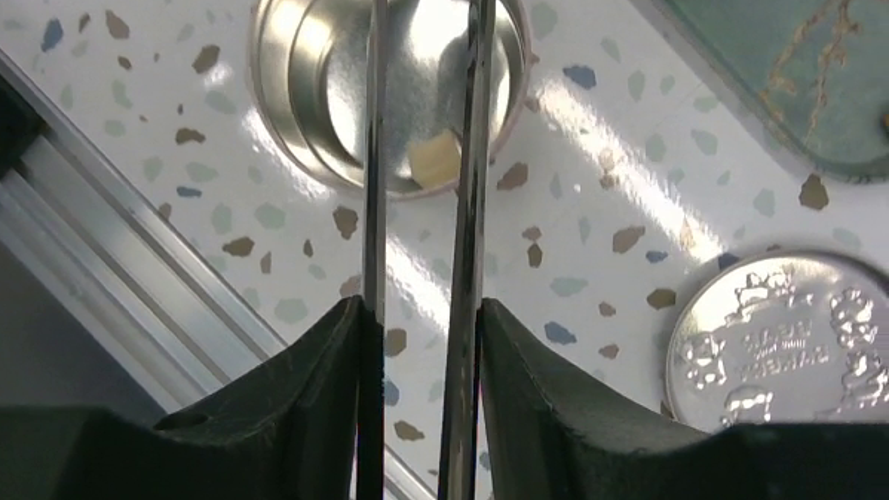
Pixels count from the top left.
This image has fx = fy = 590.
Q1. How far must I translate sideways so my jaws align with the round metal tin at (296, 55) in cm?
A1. left 7.1 centimeters

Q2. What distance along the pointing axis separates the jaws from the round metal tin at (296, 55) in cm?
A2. 20.6 centimeters

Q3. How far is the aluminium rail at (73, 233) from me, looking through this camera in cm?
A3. 36.7 centimeters

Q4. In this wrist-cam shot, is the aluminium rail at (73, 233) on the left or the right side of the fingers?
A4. left

